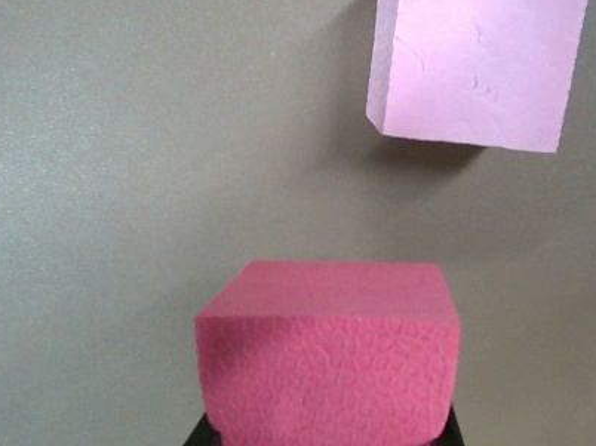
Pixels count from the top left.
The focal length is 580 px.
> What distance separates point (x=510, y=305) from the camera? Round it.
28 centimetres.
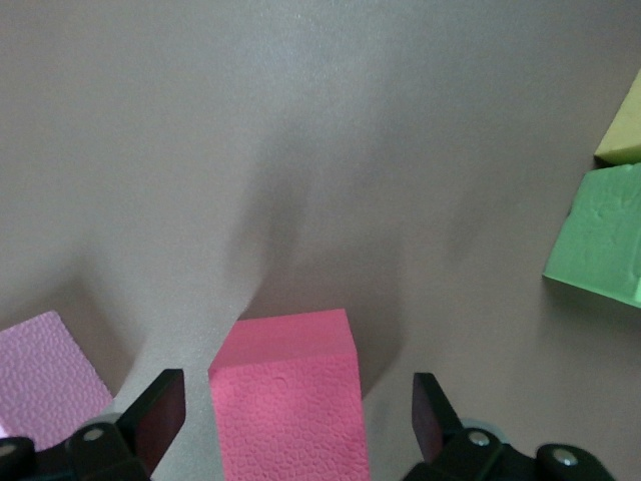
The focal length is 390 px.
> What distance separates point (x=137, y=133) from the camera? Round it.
20 centimetres.
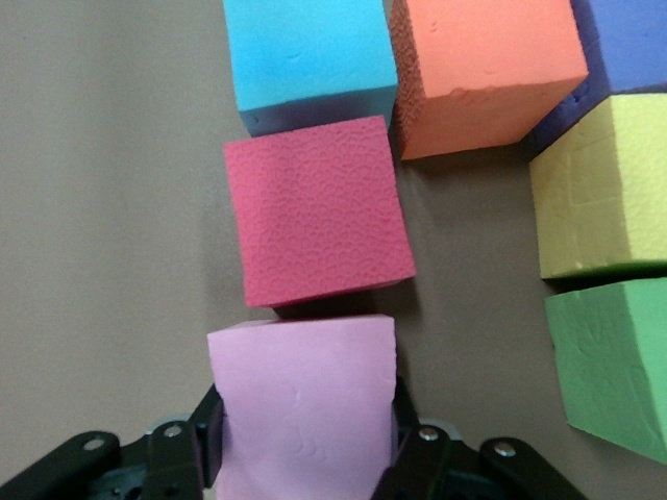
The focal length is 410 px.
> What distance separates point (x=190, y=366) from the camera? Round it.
19 centimetres.
